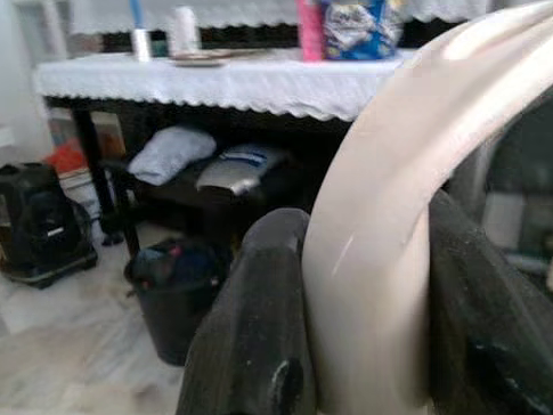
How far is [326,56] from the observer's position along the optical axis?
1058 millimetres

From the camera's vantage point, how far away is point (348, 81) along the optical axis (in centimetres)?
95.1

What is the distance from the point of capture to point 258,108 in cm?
108.9

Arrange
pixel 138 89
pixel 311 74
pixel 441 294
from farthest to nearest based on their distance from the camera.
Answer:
1. pixel 138 89
2. pixel 311 74
3. pixel 441 294

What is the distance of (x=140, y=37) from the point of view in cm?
142.3

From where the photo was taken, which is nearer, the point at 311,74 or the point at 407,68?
the point at 407,68

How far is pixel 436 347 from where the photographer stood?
0.205 feet

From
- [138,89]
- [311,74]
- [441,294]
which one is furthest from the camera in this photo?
[138,89]

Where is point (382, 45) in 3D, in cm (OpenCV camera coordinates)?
(22.8, -34.9, 98.8)

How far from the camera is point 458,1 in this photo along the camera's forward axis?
3.314ft

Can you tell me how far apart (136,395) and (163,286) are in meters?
0.28

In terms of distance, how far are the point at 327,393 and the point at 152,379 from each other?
1.24 meters

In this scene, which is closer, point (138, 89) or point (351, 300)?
point (351, 300)

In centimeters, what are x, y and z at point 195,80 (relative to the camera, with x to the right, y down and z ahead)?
(-20.4, -32.2, 119.1)

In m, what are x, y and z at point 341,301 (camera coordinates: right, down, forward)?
(0.009, 0.014, 0.066)

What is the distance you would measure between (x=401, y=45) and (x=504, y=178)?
507mm

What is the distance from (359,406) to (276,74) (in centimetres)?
102.8

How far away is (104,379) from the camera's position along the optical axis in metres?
1.21

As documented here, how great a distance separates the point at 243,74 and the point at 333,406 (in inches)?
42.58

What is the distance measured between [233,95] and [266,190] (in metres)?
0.24

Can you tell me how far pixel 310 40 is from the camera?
1035 mm

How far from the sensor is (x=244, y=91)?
1102 millimetres

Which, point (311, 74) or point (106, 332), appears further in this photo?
point (106, 332)
